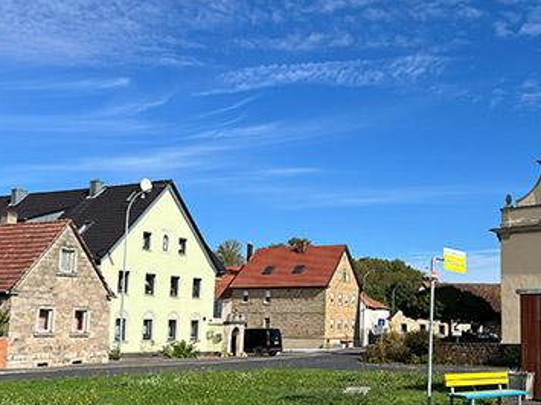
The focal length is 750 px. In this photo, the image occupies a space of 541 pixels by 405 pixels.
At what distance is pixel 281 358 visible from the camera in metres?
41.8

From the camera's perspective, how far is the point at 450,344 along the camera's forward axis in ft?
113

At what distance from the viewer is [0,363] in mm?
29906

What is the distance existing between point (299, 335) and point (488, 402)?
49521 millimetres

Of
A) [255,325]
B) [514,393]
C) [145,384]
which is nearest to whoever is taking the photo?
[514,393]

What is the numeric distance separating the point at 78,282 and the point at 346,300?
36.7 m

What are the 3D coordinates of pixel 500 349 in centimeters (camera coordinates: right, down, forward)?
(1062, 681, 3369)

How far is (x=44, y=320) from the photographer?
32.9m

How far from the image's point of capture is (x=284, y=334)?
211 ft

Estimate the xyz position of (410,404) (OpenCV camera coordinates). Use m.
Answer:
(2.62, 3.79, 13.78)

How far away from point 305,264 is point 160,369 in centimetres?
3795

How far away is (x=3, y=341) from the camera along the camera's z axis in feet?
99.0

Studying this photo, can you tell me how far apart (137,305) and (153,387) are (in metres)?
25.8

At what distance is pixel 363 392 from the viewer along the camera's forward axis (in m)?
15.7

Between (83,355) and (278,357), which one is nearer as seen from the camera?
(83,355)

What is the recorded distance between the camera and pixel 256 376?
22562 mm

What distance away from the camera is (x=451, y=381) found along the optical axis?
12.3 m

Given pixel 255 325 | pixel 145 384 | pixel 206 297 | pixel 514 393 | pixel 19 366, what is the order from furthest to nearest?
pixel 255 325, pixel 206 297, pixel 19 366, pixel 145 384, pixel 514 393

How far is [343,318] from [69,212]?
28173 millimetres

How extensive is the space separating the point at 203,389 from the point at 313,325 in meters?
45.6

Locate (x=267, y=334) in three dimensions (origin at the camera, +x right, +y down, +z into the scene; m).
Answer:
(-0.18, 8.64, 49.05)

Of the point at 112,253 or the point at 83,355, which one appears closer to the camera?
the point at 83,355
